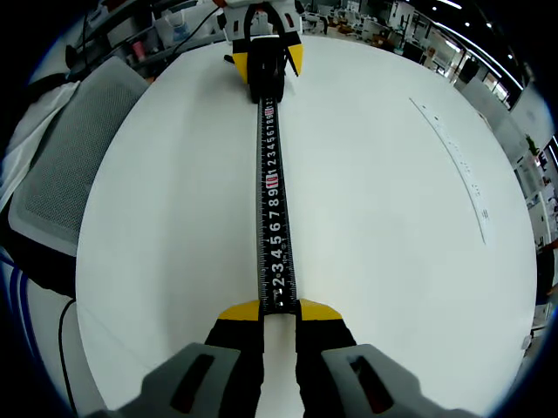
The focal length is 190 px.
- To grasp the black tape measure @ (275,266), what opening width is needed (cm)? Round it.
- 2 centimeters
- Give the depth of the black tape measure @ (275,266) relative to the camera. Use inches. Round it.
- 5 inches
